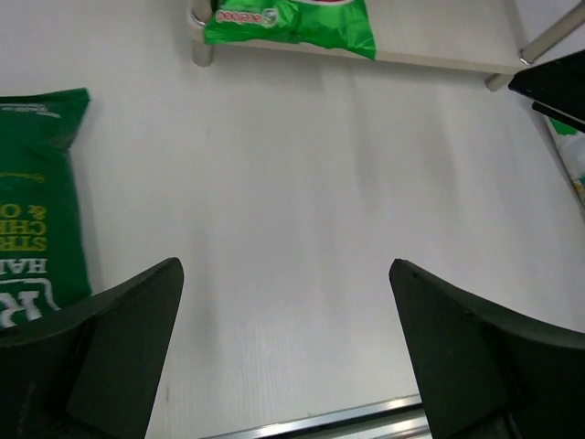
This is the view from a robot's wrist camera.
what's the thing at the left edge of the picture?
It's a dark green snack bag with yellow and white lettering.
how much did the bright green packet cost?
Can't tell the price from a photo.
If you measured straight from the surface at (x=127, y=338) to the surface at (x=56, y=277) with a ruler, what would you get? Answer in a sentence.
The vector from the surface at (x=127, y=338) to the surface at (x=56, y=277) has a length of 0.235m.
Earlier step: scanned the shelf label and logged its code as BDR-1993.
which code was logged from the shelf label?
The logged code was BDR-1993.
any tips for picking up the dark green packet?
Grip it gently, don't crush the contents.
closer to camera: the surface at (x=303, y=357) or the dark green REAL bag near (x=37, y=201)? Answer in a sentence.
Of the surface at (x=303, y=357) and the dark green REAL bag near (x=37, y=201), nearest the camera position is the dark green REAL bag near (x=37, y=201).
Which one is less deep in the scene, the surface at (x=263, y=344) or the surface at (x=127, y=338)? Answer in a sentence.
Of the surface at (x=263, y=344) and the surface at (x=127, y=338), nearest the camera position is the surface at (x=127, y=338).
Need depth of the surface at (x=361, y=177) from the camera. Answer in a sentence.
The camera sees the surface at (x=361, y=177) at a depth of 0.456m.
